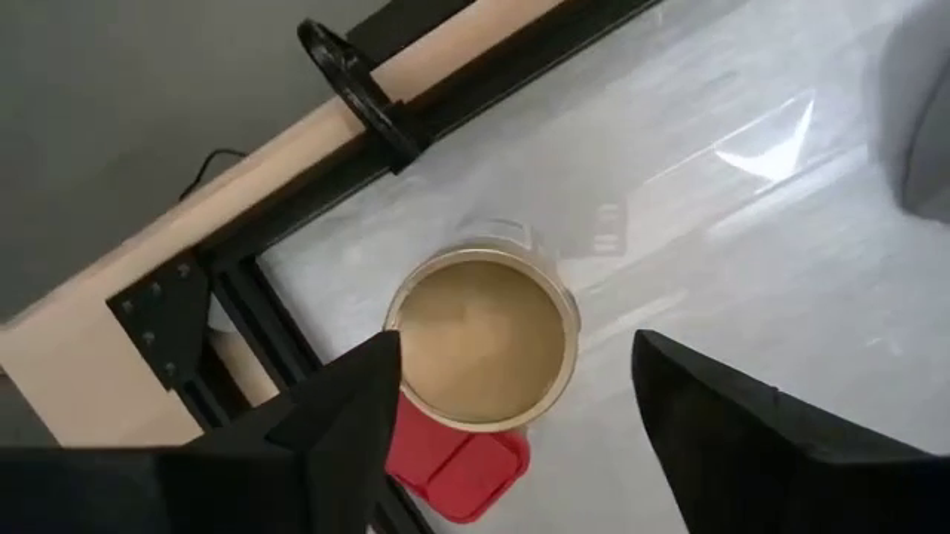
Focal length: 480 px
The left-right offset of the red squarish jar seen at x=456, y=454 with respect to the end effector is 0.019 m to the left.
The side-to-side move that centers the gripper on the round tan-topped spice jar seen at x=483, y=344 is 0.009 m to the left.
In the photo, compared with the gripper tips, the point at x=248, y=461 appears lower.
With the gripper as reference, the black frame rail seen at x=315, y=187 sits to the left.
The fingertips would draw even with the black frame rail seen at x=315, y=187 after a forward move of 0.148 m.
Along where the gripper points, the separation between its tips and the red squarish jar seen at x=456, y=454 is 0.056 m.
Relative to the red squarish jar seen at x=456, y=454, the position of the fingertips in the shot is higher.
